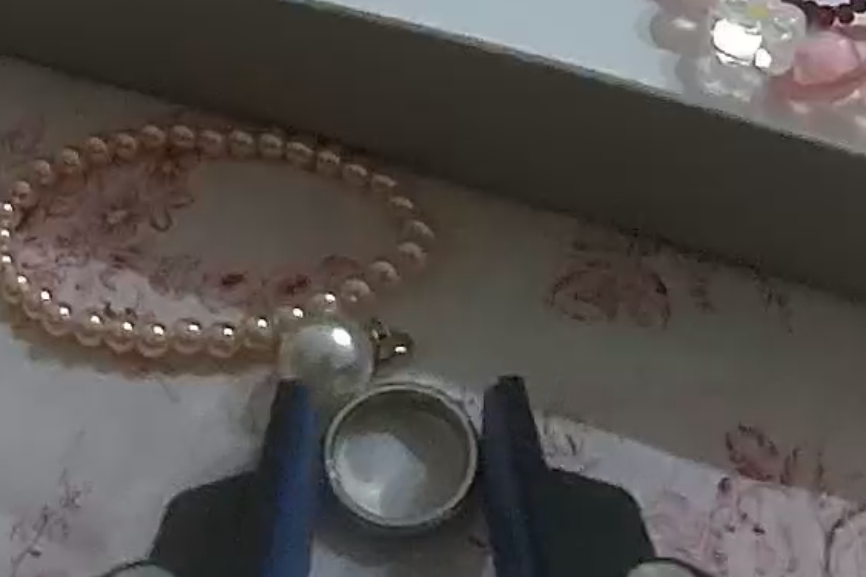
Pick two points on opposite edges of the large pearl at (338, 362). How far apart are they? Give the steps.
Real span: about 1.3 cm
Endpoints: (290, 330), (368, 383)
Span in the image = sqrt((368 - 290)^2 + (383 - 330)^2) = 94 px
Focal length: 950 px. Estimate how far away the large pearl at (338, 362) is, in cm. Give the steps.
Distance from the camera = focal length * real span / span in the image = 950 * 1.3 / 94 = 13.1 cm
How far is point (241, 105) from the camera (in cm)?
15.9
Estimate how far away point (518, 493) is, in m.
0.10
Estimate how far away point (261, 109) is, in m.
0.16
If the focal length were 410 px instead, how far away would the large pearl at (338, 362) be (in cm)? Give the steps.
Distance from the camera = focal length * real span / span in the image = 410 * 1.3 / 94 = 5.7 cm
